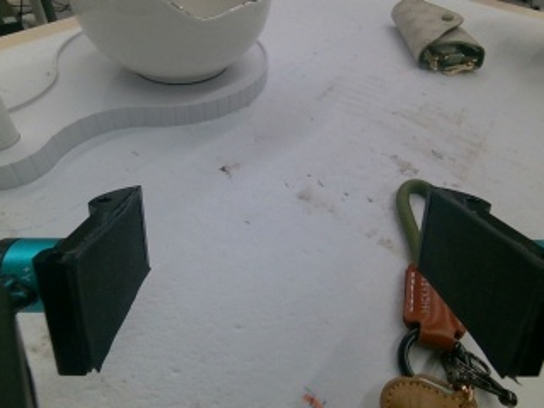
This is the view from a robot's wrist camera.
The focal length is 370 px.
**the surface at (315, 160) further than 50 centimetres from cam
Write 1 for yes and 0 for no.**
0

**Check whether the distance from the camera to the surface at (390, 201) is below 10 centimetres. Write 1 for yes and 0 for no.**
0

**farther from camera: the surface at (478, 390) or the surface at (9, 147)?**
the surface at (9, 147)

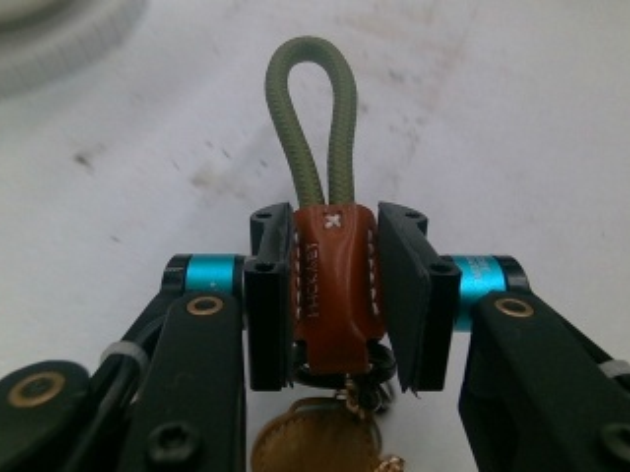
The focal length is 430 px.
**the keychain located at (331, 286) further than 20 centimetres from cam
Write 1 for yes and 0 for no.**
0

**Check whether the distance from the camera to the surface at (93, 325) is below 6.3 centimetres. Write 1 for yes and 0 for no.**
0

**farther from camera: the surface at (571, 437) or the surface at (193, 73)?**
the surface at (193, 73)

